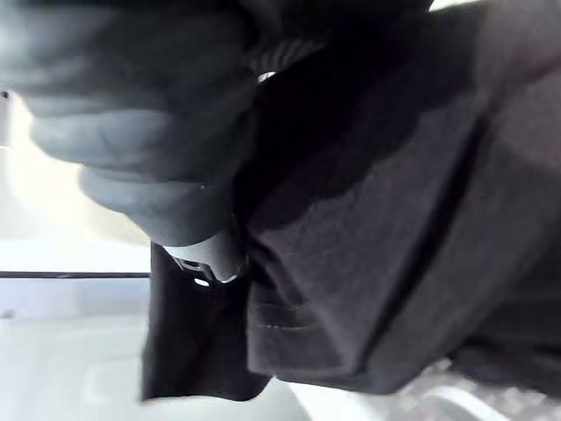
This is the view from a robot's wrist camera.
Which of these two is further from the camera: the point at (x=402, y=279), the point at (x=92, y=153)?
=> point at (x=402, y=279)
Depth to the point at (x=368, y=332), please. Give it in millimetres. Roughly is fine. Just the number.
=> 95
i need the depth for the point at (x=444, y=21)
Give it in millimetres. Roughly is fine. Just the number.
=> 75
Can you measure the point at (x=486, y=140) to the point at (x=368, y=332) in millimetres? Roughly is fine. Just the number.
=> 73
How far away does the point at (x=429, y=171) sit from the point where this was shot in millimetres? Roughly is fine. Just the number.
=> 85
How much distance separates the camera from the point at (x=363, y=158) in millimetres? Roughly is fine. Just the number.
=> 88
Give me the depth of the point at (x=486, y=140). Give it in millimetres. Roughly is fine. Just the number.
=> 80
